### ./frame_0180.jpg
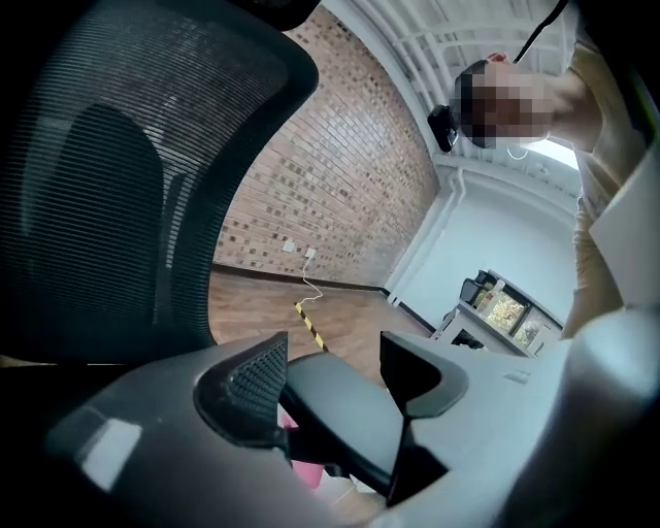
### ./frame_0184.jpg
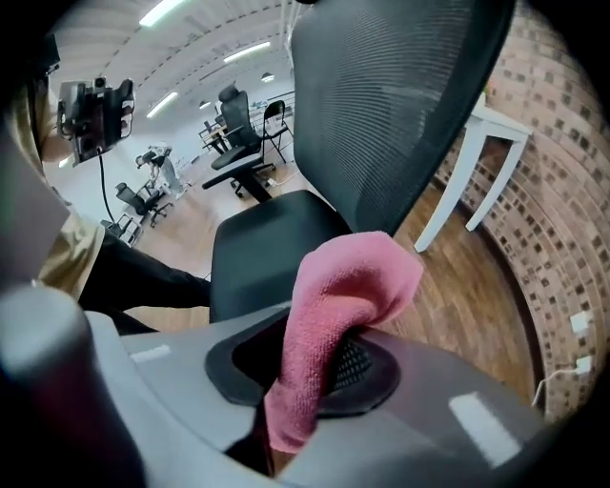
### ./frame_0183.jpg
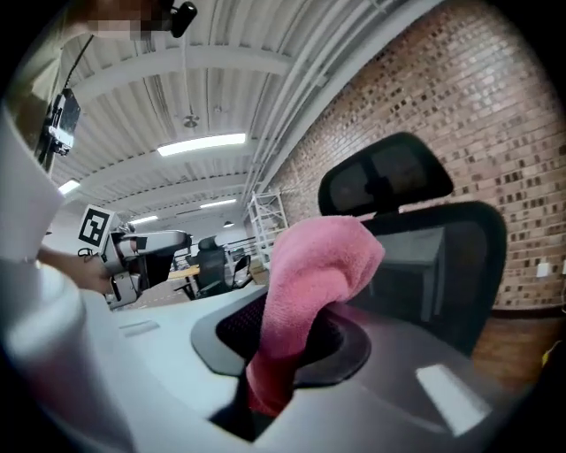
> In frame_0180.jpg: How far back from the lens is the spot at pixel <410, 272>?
Estimated at 2.45 m.
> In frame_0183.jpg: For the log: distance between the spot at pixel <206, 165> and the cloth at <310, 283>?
That's roughly 3.59 m.
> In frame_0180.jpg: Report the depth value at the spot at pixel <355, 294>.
I'd estimate 2.12 m.
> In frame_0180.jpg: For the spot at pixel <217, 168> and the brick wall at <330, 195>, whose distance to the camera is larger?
The brick wall at <330, 195> sits farther back.
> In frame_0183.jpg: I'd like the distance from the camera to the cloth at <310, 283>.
The depth is 0.07 m.
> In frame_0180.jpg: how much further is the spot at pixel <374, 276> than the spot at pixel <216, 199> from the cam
The spot at pixel <374, 276> is 2.35 m farther back.
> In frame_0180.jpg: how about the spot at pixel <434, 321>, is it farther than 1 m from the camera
yes
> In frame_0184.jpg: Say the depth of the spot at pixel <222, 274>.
Estimated at 0.39 m.
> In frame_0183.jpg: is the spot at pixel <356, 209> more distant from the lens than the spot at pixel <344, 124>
no
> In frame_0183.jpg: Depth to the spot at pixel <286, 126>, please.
1.74 m.
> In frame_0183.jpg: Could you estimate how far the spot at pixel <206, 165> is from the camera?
Estimated at 2.81 m.
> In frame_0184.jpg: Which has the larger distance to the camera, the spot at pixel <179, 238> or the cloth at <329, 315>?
The spot at pixel <179, 238> lies farther out.
